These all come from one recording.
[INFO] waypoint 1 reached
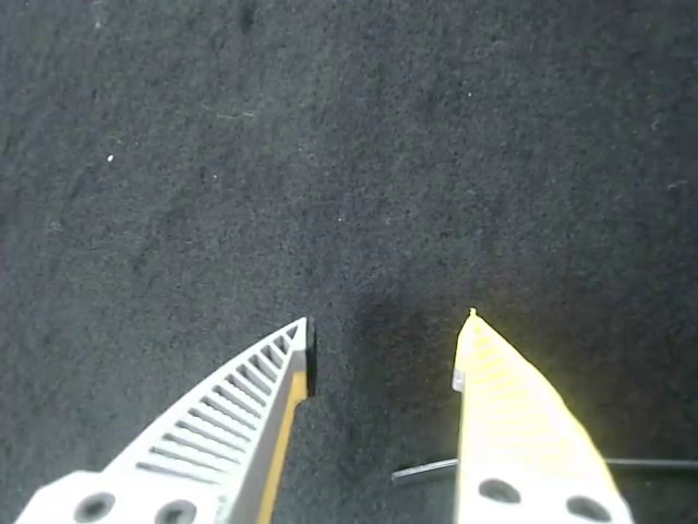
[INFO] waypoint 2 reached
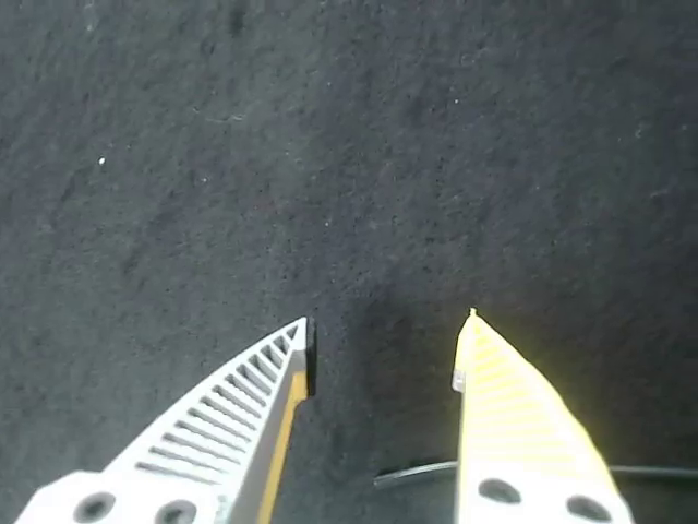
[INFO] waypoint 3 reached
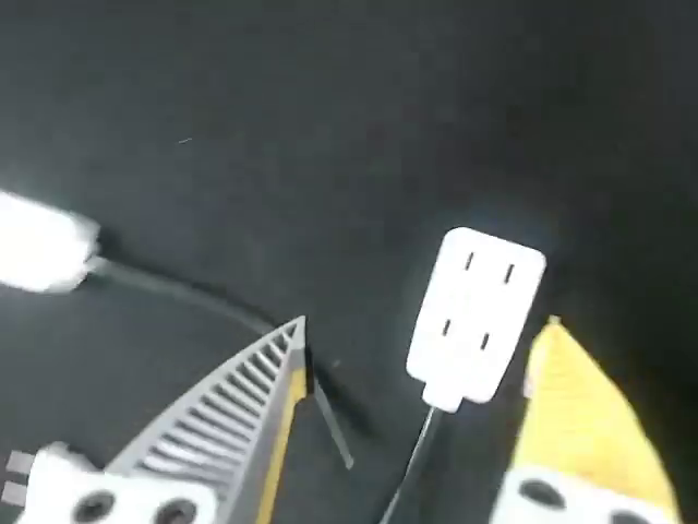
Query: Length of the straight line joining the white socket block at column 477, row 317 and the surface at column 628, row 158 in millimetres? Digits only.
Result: 73
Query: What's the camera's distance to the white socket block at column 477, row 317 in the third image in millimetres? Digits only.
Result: 165
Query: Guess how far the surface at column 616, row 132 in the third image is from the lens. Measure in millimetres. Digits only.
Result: 167
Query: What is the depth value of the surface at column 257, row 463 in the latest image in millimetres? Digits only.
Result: 87
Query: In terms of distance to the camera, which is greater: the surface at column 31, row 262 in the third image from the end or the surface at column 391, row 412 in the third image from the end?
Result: surface at column 31, row 262 in the third image from the end
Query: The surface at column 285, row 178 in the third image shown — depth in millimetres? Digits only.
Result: 190
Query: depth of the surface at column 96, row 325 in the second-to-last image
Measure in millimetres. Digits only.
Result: 161
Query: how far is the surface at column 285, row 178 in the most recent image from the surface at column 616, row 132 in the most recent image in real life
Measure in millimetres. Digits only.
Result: 116
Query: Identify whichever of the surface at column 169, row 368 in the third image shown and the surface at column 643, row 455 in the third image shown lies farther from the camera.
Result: surface at column 169, row 368 in the third image shown
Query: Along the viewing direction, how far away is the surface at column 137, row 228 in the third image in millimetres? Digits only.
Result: 201
